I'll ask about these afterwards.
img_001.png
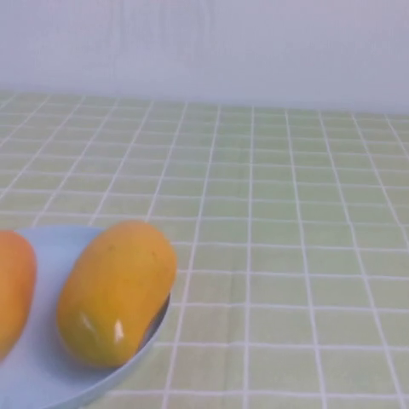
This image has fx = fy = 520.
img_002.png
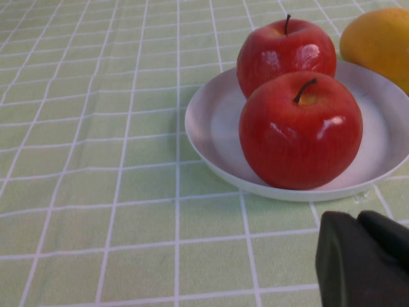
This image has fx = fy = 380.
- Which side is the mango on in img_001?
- left
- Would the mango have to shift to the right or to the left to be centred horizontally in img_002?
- left
